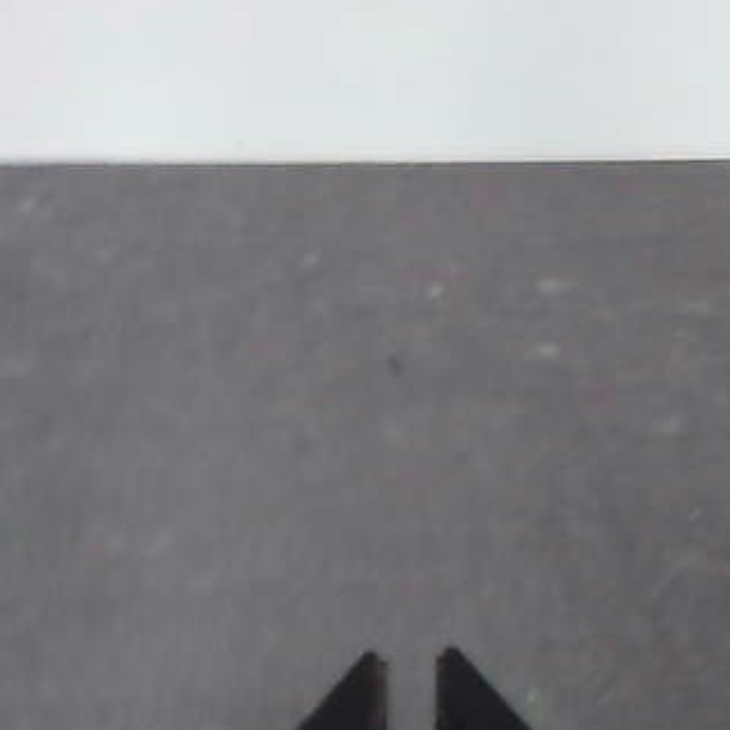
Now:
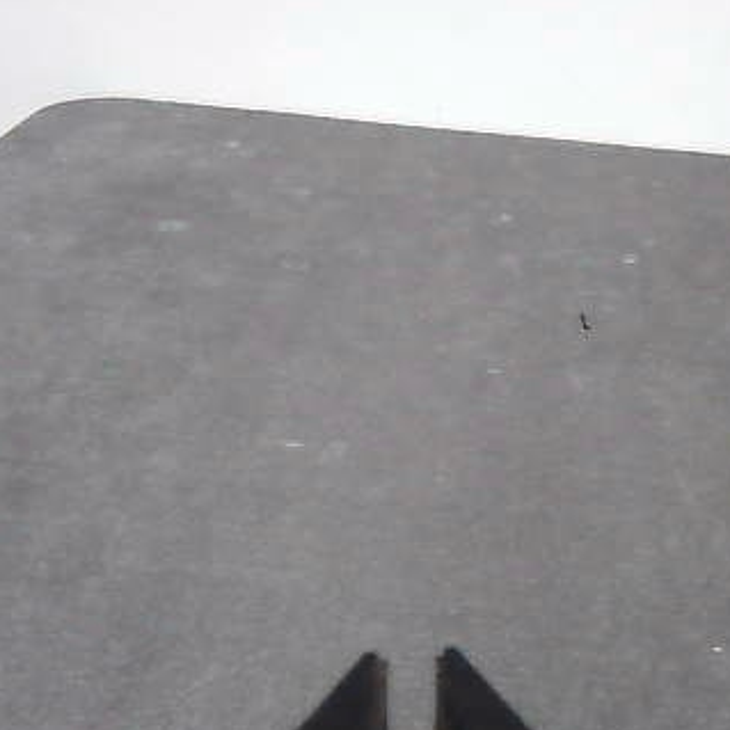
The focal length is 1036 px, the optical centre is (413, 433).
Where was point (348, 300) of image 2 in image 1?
[163, 373]
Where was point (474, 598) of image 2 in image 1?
[307, 682]
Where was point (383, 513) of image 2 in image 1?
[213, 606]
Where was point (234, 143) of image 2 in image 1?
[30, 203]
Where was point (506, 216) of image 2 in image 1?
[314, 256]
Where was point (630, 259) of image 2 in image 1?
[435, 291]
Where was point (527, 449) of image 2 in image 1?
[349, 513]
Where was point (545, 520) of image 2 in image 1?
[370, 587]
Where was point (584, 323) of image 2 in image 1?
[396, 367]
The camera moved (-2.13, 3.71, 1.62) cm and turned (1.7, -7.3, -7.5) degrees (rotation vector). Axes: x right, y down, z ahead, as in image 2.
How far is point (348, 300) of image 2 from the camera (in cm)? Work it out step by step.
Match in image 1: (163, 373)
Lens distortion: small
Corrected for the turn = (163, 373) rotated by (-1.7, 7.3, 7.5) degrees = (307, 382)
Shift in y = 382 − 300 = 82 px
Pixels from centre = 382 − 433 = -51 px
Depth = (focal length × move down − pixels from centre × move ahead) / shift = (1036 × 3.71 − (-51) × 1.62) / 82 = (3843.56 − (-82.62)) / 82 = 3926.18 / 82 = 47.9 cm
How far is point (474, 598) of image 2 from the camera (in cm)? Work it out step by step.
Match in image 1: (307, 682)
Lens distortion: small
Corrected for the turn = (307, 682) rotated by (-1.7, 7.3, 7.5) degrees = (405, 705)
Shift in y = 705 − 598 = 107 px
Pixels from centre = 705 − 433 = 272 px
Depth = (focal length × move down − pixels from centre × move ahead) / shift = (1036 × 3.71 − 272 × 1.62) / 107 = (3843.56 − 440.64) / 107 = 3402.92 / 107 = 31.8 cm
